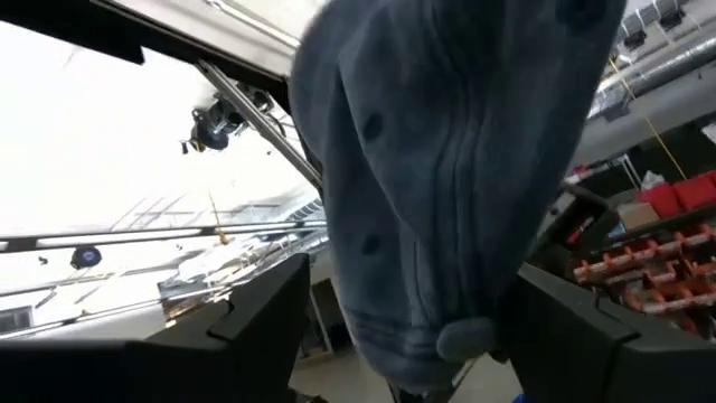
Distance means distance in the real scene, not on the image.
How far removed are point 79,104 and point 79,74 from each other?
0.28 metres

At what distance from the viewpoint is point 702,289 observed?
1.73m

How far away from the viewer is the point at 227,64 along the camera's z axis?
62.2 centimetres

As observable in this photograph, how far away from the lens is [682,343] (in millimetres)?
53

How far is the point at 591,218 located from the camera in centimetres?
21.1

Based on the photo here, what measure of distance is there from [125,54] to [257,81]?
23.5cm

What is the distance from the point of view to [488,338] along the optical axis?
8.5 centimetres

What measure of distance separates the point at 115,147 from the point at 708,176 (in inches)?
150.50

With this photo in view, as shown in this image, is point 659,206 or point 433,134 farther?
point 659,206

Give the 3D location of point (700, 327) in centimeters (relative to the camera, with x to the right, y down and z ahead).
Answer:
(167.3, 60.1, 174.5)

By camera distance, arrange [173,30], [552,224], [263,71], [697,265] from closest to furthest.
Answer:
1. [552,224]
2. [173,30]
3. [263,71]
4. [697,265]

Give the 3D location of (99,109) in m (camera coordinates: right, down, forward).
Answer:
(-1.781, -0.653, 2.444)

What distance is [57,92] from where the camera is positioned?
2.20 m

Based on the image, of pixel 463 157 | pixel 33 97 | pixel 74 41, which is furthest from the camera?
pixel 33 97

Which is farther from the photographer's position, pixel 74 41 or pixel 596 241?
pixel 74 41

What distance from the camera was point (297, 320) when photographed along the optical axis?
90 millimetres

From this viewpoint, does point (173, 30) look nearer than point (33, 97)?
Yes

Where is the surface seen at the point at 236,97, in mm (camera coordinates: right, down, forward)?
(-211, -184, 621)

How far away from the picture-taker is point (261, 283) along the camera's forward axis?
0.08 metres

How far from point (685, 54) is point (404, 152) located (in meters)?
5.50

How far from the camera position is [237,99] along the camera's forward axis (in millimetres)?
622

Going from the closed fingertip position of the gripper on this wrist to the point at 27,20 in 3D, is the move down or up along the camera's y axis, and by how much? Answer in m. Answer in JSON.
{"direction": "up", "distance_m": 0.226}

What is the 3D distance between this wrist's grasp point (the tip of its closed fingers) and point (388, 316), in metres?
0.02

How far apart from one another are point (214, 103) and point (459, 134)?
3.14m

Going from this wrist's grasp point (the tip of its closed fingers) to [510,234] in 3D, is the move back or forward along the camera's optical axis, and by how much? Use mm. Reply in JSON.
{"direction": "back", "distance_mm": 35}

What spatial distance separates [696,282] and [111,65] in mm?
3449

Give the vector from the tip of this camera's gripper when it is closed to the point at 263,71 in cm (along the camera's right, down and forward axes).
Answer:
(-19.3, -27.4, 58.0)
